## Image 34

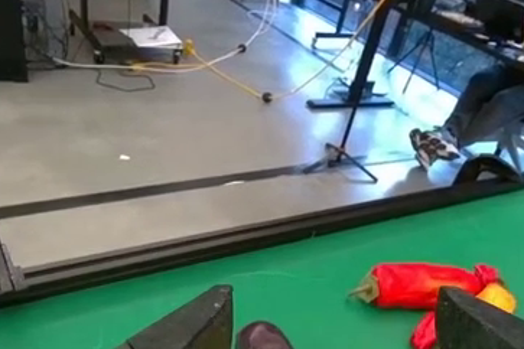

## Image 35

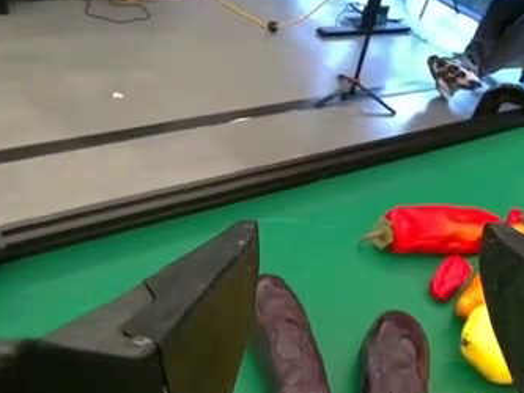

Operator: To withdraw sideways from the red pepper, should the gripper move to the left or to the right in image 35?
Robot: Left.
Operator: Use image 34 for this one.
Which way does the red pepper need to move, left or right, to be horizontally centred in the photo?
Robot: Left.
